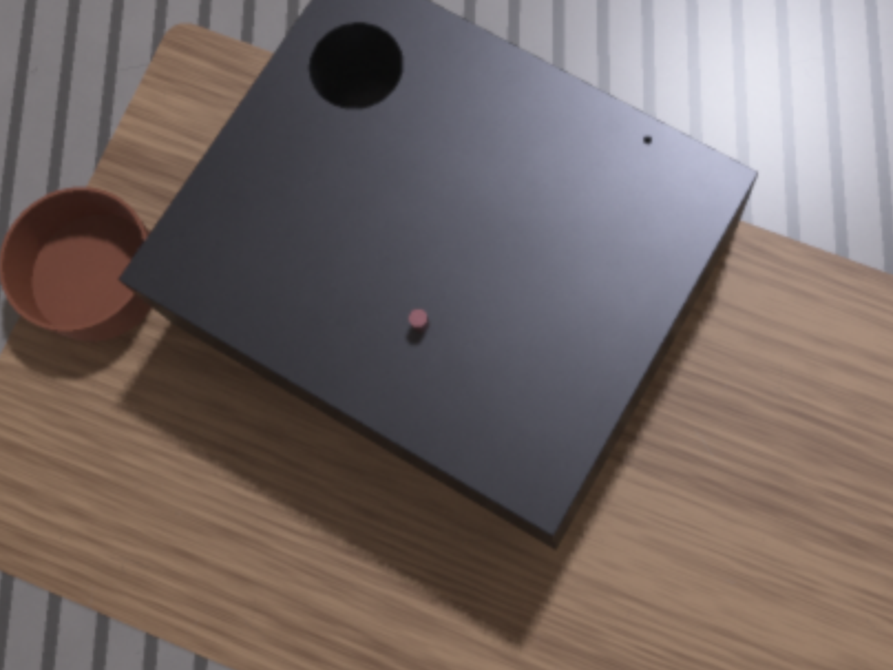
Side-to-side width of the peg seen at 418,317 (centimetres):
0.7
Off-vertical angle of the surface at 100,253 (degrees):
90
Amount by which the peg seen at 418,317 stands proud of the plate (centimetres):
1.0
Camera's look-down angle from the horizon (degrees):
76
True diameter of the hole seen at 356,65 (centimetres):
4.1
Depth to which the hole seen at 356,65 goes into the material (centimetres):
4.9
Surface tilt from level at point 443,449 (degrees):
0
